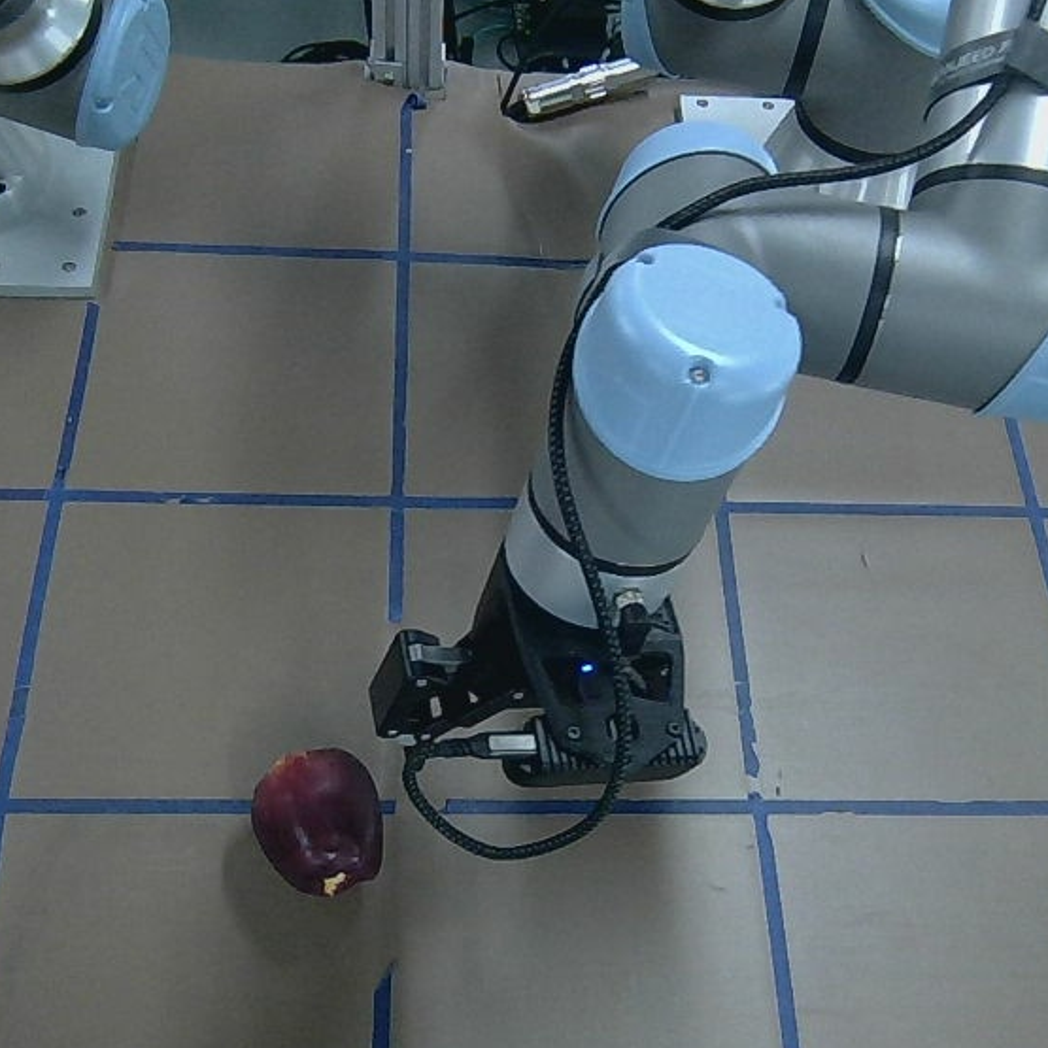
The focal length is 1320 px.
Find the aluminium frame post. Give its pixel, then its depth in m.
(406, 27), 1.145 m
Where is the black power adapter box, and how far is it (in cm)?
(565, 8), 224.2 cm
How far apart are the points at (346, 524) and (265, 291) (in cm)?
23.6
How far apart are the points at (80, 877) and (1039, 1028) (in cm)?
59.8
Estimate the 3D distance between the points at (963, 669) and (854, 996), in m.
0.251
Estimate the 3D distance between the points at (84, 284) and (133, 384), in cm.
10.4
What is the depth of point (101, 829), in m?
0.835
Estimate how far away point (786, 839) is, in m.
0.855
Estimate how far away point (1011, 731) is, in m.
0.900
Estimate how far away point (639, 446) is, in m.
0.470
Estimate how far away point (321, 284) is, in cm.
107.0
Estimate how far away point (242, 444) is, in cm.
99.0
